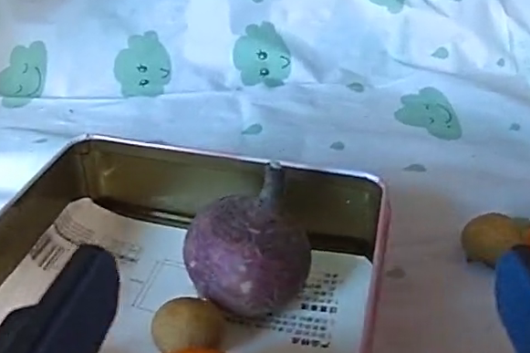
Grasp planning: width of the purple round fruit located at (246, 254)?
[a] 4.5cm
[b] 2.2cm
[a]
